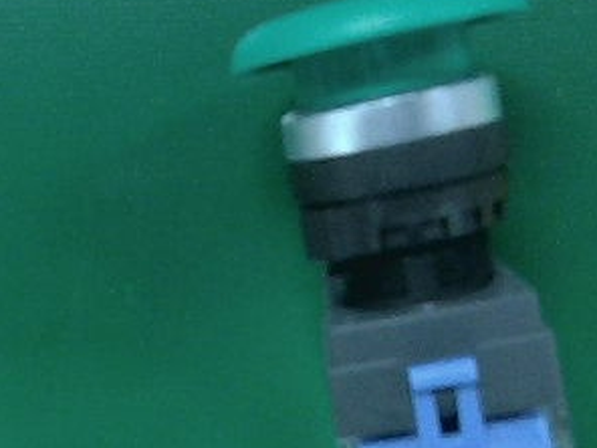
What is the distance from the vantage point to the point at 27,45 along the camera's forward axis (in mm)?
145

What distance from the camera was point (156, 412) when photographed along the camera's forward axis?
0.147 m

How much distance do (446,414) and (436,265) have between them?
0.065 ft

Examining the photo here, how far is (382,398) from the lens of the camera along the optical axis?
125 mm

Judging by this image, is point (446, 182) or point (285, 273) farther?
point (285, 273)

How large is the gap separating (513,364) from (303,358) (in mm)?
36

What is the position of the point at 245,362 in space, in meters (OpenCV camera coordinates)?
(-0.008, 0.022, 0.148)

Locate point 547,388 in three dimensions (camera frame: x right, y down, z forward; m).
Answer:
(0.033, 0.022, 0.125)

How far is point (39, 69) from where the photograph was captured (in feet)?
0.476

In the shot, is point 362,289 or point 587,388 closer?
point 362,289

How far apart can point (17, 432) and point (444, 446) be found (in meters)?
0.069

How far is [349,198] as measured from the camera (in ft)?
0.412

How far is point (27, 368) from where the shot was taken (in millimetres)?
146

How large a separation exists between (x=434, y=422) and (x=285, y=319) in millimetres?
33

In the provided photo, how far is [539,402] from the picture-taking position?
124 millimetres

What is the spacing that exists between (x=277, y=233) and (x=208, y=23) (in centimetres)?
3.4

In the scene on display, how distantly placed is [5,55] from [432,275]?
0.240 feet

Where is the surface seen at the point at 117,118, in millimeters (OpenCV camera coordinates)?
(-28, -16, 146)

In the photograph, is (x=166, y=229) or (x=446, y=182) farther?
(x=166, y=229)

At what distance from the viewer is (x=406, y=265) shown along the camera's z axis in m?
0.126

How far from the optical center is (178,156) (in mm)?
147
